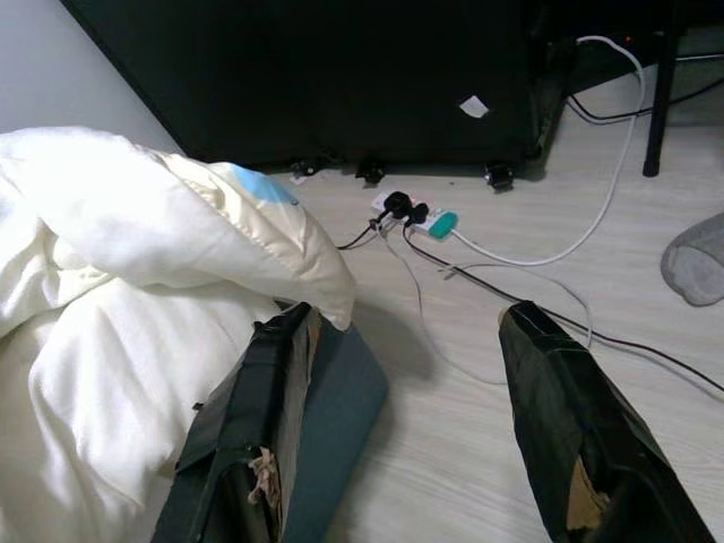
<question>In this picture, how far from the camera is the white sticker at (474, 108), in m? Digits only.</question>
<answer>0.747</answer>
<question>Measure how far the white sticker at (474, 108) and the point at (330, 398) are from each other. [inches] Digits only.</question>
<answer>20.2</answer>
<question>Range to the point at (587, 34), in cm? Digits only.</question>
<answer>94.2</answer>
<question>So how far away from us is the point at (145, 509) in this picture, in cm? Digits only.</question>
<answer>32.7</answer>
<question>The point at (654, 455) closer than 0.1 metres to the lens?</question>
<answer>yes</answer>
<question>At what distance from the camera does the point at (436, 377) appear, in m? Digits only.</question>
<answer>0.671</answer>
